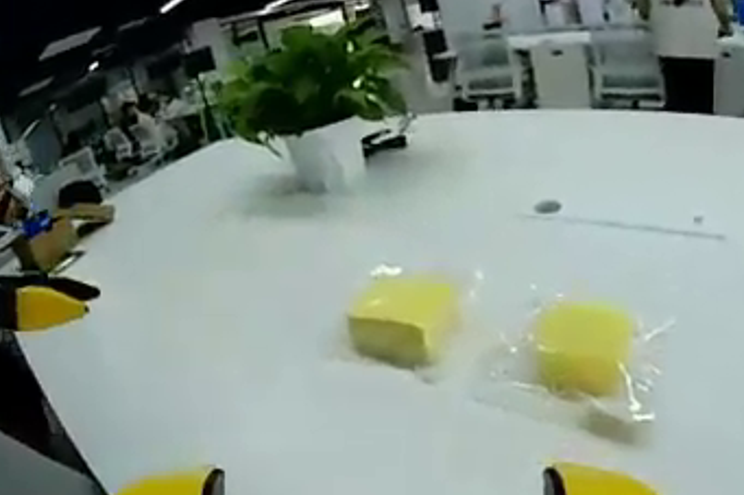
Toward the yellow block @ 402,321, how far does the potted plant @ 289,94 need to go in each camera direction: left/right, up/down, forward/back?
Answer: Right 7.3 inches; down 14.4 inches; back 14.8 inches
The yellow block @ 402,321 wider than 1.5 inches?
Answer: Yes
